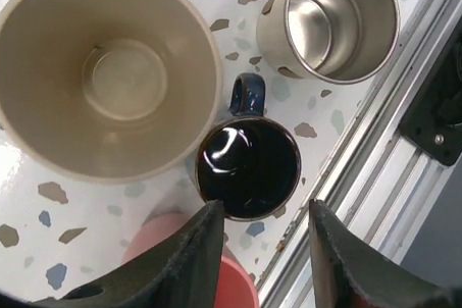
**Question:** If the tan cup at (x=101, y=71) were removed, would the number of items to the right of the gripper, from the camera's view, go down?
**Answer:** No

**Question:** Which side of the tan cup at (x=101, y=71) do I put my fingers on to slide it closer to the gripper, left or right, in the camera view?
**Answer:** Left

